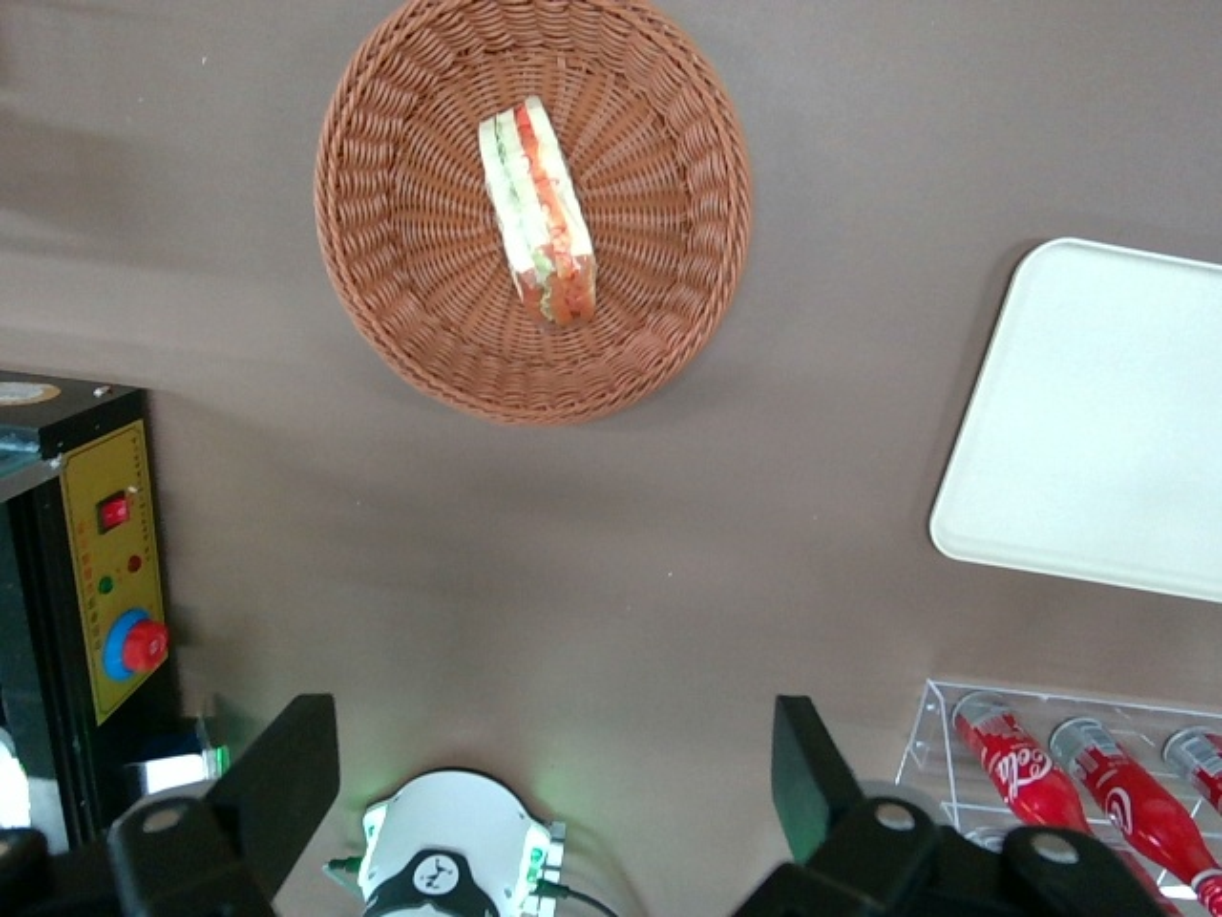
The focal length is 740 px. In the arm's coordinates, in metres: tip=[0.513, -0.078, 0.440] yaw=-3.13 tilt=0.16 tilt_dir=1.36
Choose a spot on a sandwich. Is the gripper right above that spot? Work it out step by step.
Sandwich: pixel (548, 249)
Going straight down, the gripper lands at: (615, 362)
Gap right in the image ≈ -0.035 m
Gap up in the image ≈ 0.085 m
Image right, in the arm's axes = (cos(yaw), sin(yaw)) = (cos(-3.13), sin(-3.13)) = (-1.000, -0.012)
Image up, in the arm's axes = (-sin(yaw), cos(yaw)) = (0.012, -1.000)
Move = gap right · image right + gap up · image up = -0.035 · (-1.000, -0.012) + 0.085 · (0.012, -1.000) = (0.036, -0.085) m
Target = tip + move = (0.513, -0.078) + (0.036, -0.085) = (0.549, -0.163) m
Length of the move = √(0.036² + (-0.085)²) = 0.092 m
Lined up (within 0.02 m)? 0.092 ≥ 0.02, so no
